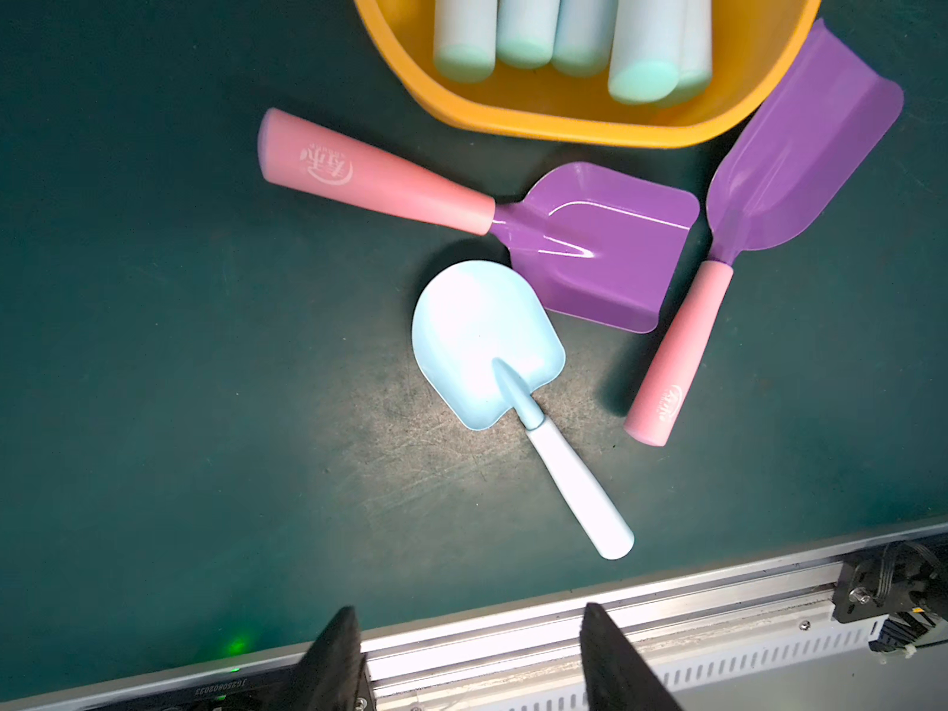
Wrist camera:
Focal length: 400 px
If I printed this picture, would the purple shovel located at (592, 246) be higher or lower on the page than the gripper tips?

higher

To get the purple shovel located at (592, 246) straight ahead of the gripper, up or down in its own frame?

up

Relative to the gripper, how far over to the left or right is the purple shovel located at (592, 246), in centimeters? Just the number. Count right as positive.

6.4

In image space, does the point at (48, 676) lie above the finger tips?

no

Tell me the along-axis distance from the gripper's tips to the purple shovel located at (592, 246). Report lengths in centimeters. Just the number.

15.4

